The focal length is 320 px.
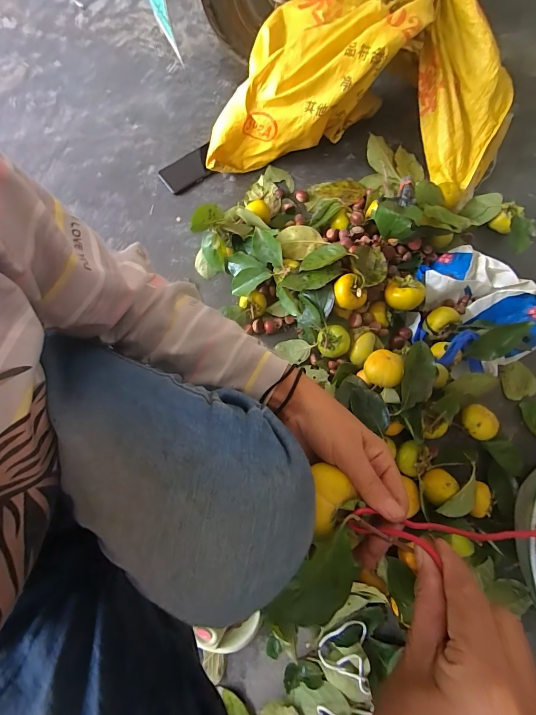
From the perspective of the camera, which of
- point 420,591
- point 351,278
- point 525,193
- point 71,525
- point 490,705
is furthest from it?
point 525,193

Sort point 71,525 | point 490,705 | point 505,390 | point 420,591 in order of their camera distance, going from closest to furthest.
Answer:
1. point 490,705
2. point 420,591
3. point 71,525
4. point 505,390

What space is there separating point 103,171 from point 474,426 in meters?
1.030

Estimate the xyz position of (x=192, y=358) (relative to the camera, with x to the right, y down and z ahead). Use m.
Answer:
(-0.070, 0.001, 0.297)

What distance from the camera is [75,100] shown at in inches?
34.25

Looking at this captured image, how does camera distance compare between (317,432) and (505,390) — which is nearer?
(317,432)

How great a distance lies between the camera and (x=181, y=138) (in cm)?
83.4

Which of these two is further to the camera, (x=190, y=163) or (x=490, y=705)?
(x=190, y=163)

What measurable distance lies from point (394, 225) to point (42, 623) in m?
0.714

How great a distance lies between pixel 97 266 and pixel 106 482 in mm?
164

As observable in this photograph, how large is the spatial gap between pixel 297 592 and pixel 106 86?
1.228 meters

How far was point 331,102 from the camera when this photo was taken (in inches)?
24.64

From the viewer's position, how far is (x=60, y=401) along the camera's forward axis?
0.225 metres

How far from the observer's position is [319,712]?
1.723ft

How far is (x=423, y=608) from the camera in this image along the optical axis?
18.8 cm

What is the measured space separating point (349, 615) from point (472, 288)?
0.645 m

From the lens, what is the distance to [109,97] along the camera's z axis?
88.0cm

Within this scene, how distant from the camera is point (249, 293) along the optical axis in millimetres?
668

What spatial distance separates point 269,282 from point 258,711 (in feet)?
2.499

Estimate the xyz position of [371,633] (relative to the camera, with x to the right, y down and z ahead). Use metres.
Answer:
(0.182, 0.485, 0.564)

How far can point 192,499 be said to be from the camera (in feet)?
0.462

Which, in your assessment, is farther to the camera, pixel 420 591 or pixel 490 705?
pixel 420 591

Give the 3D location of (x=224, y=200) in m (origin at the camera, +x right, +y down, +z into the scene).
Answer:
(-0.110, -0.394, 0.802)
